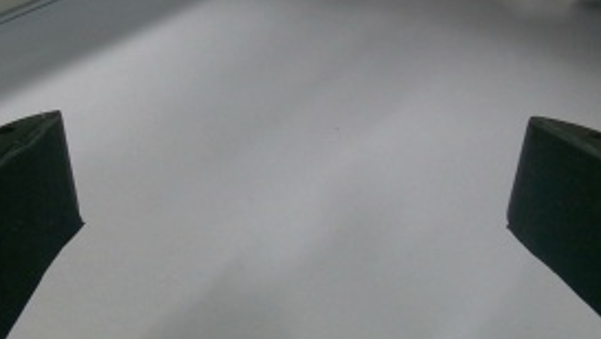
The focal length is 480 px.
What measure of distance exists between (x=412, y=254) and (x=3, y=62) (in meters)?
0.176

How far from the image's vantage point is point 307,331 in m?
0.138

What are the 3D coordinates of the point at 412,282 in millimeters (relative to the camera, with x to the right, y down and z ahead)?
(34, 34, 151)

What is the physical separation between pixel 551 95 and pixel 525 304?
10.2 cm

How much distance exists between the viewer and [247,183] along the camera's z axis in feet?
0.542

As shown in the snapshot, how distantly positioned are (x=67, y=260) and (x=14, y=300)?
0.235 ft

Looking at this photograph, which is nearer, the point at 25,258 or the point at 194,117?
the point at 25,258

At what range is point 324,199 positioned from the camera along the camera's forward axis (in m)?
0.166

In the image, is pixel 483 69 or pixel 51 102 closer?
pixel 51 102

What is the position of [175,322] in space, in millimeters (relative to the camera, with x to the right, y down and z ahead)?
(-35, 43, 134)

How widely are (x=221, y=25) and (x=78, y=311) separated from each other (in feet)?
0.454

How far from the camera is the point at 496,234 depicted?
16.6cm

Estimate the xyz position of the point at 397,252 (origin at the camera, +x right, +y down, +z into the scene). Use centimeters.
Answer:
(3.0, 2.6, 15.7)

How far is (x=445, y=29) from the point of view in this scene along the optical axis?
23.2cm

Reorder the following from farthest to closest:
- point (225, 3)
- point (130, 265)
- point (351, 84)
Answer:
point (225, 3) → point (351, 84) → point (130, 265)

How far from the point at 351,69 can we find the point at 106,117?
0.339 feet

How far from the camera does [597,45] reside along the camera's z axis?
0.238 m

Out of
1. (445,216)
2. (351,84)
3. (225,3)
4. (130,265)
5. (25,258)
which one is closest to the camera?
(25,258)

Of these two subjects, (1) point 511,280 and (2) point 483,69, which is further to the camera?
(2) point 483,69

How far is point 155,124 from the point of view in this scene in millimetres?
176

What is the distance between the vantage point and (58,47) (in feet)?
0.635

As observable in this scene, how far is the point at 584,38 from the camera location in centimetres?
24.1

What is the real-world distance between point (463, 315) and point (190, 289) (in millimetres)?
81
